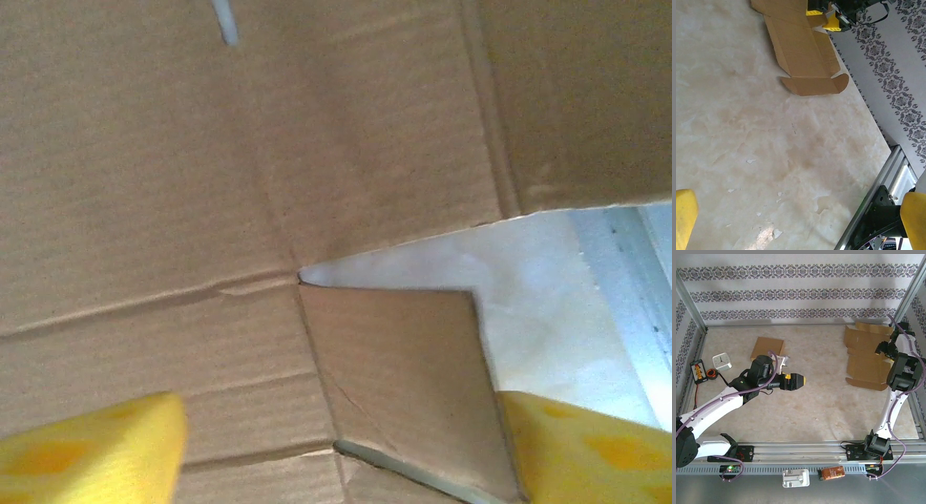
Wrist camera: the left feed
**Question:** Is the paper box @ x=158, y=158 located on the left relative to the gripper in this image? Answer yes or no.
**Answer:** yes

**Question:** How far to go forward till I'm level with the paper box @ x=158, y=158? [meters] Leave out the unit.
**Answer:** 0.035

